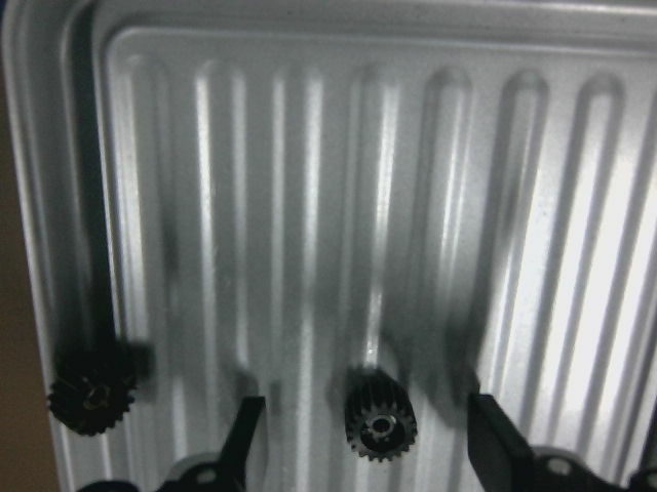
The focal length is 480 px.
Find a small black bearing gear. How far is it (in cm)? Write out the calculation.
Location: (380, 417)
Opposite edges: (366, 374), (389, 459)
Size in the image = sqrt((389 - 366)^2 + (459 - 374)^2) = 88 px
Real size ≈ 2.6 cm
Distance = focal length * real size / size in the image = 480 * 2.6 / 88 = 14.2 cm
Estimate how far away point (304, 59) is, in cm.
12.7
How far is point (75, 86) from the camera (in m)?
0.126
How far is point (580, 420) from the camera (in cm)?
15.6
